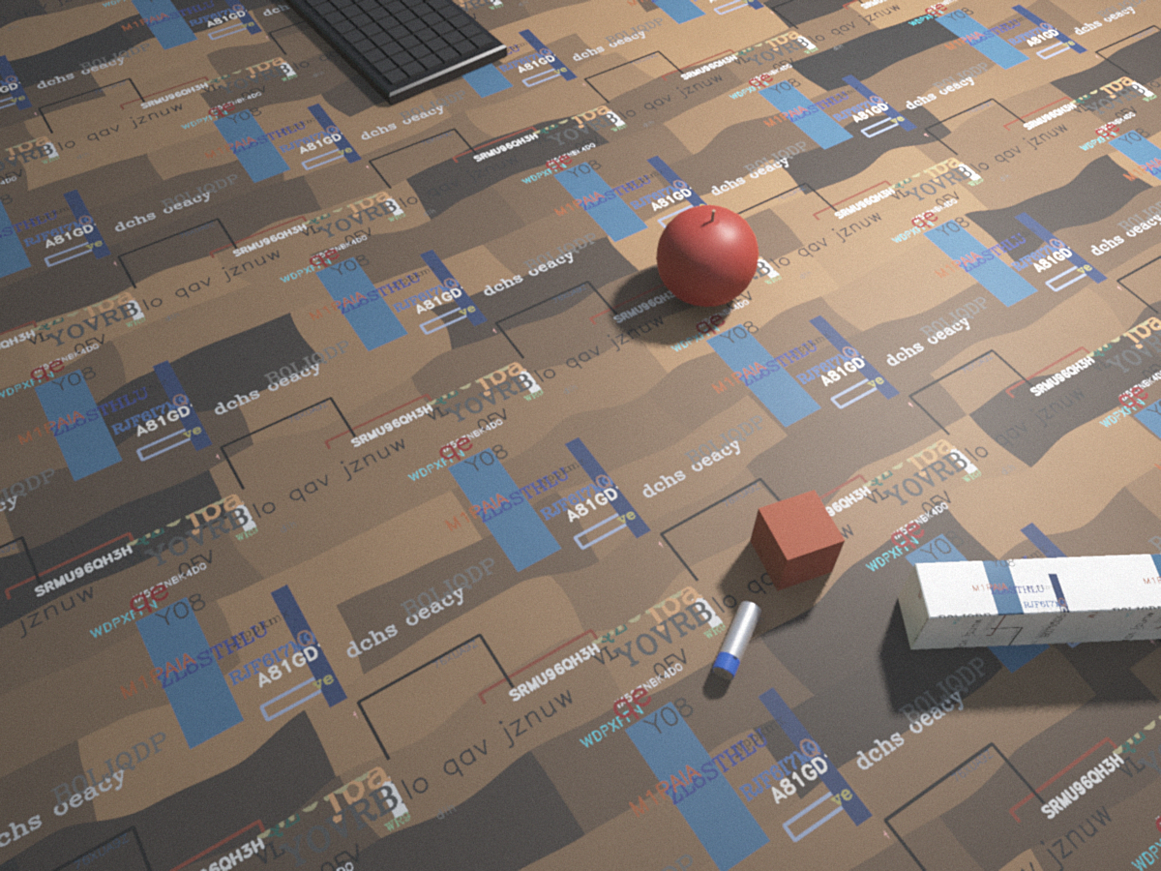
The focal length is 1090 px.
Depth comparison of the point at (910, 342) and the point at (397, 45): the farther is the point at (397, 45).
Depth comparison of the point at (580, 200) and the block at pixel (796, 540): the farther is the point at (580, 200).
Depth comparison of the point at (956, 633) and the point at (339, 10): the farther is the point at (339, 10).
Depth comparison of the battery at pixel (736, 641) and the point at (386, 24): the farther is the point at (386, 24).
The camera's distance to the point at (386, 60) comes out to 40.0 inches.
